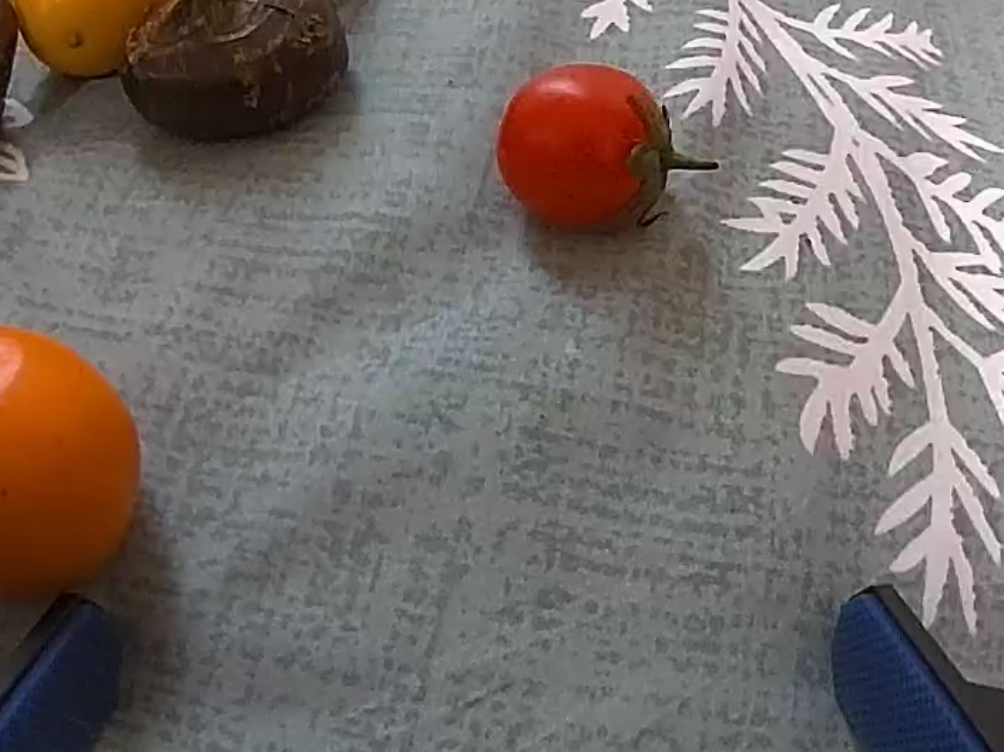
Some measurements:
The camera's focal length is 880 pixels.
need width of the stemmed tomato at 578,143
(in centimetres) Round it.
about 3 centimetres
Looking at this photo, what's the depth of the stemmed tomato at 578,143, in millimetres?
about 131 millimetres
